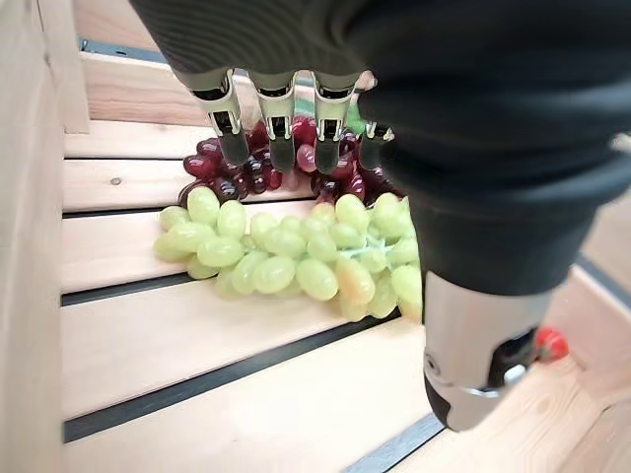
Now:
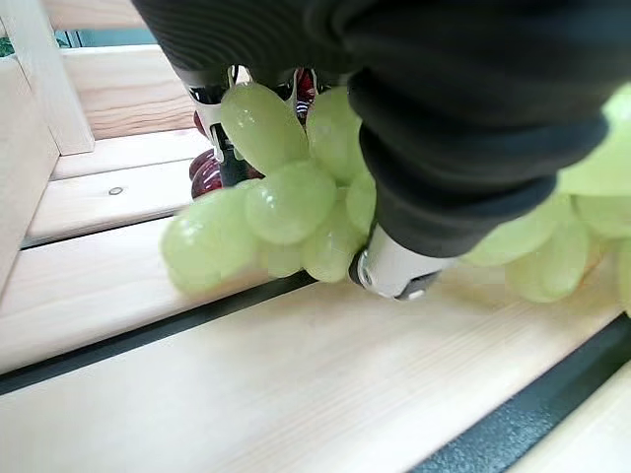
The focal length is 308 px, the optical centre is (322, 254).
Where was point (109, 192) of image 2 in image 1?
[111, 181]
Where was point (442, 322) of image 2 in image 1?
[290, 304]
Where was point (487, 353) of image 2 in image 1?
[303, 320]
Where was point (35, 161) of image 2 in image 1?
[57, 146]
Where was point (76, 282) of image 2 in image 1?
[101, 249]
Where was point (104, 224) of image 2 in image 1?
[110, 208]
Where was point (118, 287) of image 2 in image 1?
[127, 256]
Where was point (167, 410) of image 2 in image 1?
[156, 321]
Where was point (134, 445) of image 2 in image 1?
[143, 332]
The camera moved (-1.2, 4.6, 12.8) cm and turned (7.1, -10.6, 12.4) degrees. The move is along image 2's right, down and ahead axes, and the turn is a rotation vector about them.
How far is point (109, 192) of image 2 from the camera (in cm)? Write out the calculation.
Match in image 1: (111, 181)
Lens distortion: small
With the camera's turn undone = (111, 181) rotated by (-7.1, 10.6, -12.4) degrees = (182, 261)
Parallax in x = 182 - 109 = 73 px
Pixels from centre = 182 - 322 = -140 px
Depth = (focal length · move right - pixels from centre · move ahead) / parallax = (308 · (-1.2) - (-140) · 12.8) / 73 = (-369.6 - (-1792)) / 73 = 1422.4 / 73 = 19.5 cm
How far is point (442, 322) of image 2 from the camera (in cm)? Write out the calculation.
Match in image 1: (290, 304)
Lens distortion: small
With the camera's turn undone = (290, 304) rotated by (-7.1, 10.6, -12.4) degrees = (363, 344)
Parallax in x = 363 - 442 = -79 px
Pixels from centre = 363 - 322 = 41 px
Depth = (focal length · move right - pixels from centre · move ahead) / parallax = (308 · (-1.2) - 41 · 12.8) / (-79) = (-369.6 - 524.8) / (-79) = -894.4 / (-79) = 11.3 cm
